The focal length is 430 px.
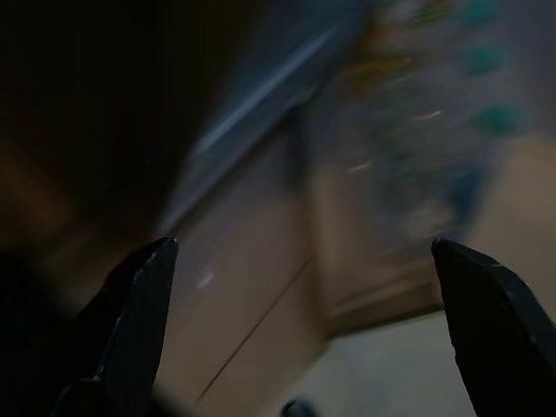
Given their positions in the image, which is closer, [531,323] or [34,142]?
[531,323]

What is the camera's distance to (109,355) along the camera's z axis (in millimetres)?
67

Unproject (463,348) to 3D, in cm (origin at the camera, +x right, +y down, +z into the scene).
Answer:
(3.9, 3.0, 9.1)

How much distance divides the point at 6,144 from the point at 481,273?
0.95 m

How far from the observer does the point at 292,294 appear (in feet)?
2.75

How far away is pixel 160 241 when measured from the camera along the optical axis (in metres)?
0.10

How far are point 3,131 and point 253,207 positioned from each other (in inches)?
19.86

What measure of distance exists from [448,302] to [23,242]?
86.1 centimetres

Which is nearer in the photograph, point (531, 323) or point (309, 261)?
point (531, 323)

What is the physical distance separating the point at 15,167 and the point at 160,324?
0.89 metres

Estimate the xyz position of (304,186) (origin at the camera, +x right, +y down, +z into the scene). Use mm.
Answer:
(59, -49, 973)

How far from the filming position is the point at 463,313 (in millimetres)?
92

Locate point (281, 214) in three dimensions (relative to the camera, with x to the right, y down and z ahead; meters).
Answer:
(0.006, 0.012, 0.901)

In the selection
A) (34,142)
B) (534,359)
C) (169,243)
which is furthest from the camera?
(34,142)

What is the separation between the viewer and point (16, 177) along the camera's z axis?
830 mm

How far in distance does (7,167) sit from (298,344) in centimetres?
65.0

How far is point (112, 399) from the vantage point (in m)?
0.07

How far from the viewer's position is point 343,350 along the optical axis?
81.4 centimetres

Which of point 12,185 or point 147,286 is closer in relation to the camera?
point 147,286

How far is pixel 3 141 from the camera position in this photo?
0.84 metres

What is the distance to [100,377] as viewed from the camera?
0.06 metres

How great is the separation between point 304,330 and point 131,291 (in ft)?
2.53

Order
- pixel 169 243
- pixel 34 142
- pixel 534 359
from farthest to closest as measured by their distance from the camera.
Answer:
pixel 34 142, pixel 169 243, pixel 534 359
